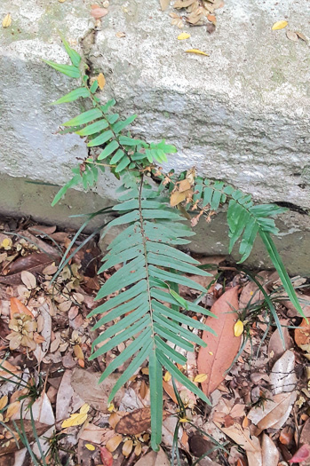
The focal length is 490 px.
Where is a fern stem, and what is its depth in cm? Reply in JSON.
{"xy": [146, 253], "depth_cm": 48.8}
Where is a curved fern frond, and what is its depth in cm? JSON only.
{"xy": [147, 294], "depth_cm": 48.1}
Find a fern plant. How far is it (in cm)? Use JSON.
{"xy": [153, 245], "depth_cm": 49.0}
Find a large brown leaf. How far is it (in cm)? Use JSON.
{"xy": [219, 343], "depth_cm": 61.9}
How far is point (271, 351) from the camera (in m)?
0.632
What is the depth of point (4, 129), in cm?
53.7
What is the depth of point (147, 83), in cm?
46.9
